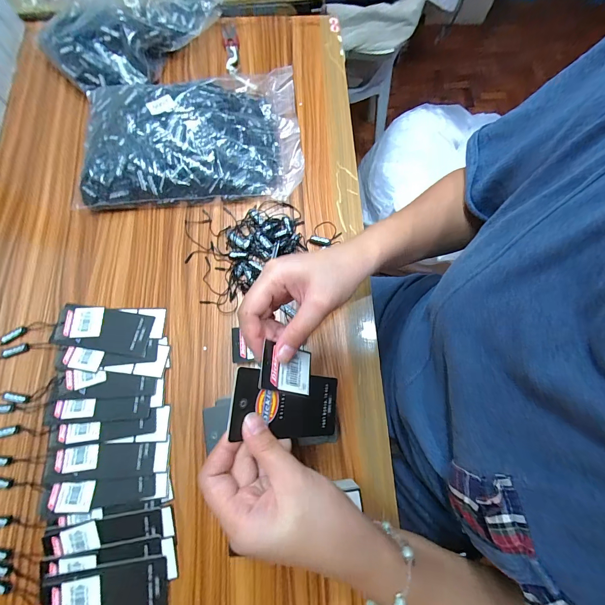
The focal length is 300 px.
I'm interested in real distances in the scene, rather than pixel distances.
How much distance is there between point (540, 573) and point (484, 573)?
0.298 ft

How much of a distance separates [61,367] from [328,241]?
334 millimetres

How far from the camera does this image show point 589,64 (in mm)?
200

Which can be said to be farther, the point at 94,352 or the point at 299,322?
the point at 94,352

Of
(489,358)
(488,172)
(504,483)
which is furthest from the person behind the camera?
(488,172)

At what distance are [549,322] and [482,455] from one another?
95 millimetres

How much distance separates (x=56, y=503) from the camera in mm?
296

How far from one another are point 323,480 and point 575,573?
0.130 meters

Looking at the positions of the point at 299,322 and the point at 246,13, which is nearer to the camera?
the point at 299,322

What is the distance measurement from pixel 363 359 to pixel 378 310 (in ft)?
0.422

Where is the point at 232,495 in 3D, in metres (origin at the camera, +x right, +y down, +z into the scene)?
(-0.043, 0.118, 0.185)

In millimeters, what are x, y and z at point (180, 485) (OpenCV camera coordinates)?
(-124, 185, 307)

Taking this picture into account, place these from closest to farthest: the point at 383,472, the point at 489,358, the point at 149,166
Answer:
the point at 489,358 → the point at 383,472 → the point at 149,166

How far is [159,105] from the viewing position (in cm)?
36.8

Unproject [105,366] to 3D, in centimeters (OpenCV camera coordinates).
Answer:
(-21.6, 7.0, 33.4)

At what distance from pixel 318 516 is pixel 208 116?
428 mm

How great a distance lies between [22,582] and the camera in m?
0.282

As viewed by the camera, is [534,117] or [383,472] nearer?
[534,117]

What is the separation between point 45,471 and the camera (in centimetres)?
30.5

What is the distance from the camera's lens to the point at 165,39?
1.449ft

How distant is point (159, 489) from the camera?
303 mm

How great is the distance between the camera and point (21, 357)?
33.9 cm

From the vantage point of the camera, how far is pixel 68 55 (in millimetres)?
406
